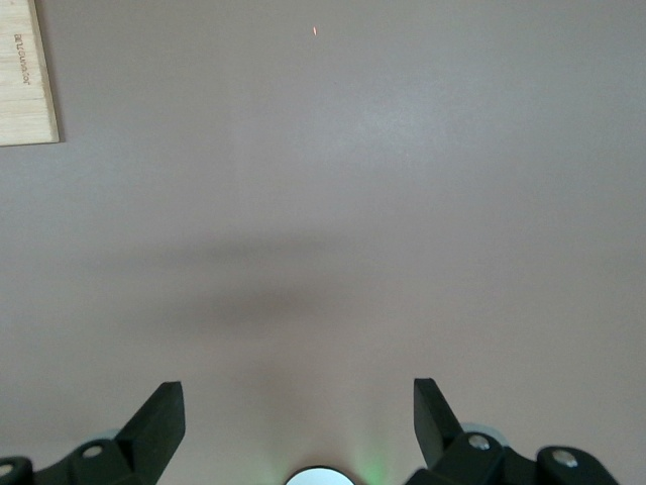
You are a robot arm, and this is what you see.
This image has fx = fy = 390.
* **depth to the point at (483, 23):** 57 centimetres.
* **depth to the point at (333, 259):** 64 centimetres.
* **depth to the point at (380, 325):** 66 centimetres.
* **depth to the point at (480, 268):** 64 centimetres.
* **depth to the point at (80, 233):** 64 centimetres.
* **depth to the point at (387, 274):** 64 centimetres.
